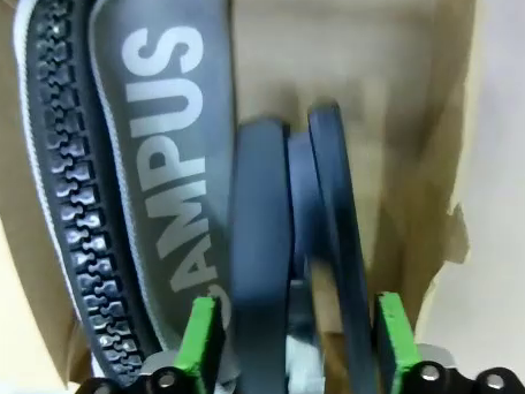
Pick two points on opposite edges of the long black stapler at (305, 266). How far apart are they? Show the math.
True span ≈ 5.0 cm
Edge pixels: (231, 273), (363, 262)
Apparent span = √((363 − 231)² + (273 − 262)²) = 132 px
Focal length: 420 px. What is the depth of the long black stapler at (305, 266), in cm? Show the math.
Depth = focal length × true span / apparent span = 420 × 5.0 / 132 = 15.9 cm
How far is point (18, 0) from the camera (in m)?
0.135
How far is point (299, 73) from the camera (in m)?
0.194
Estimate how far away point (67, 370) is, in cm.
20.7
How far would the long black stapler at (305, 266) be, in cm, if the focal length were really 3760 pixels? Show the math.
Depth = focal length × true span / apparent span = 3760 × 5.0 / 132 = 142.4 cm
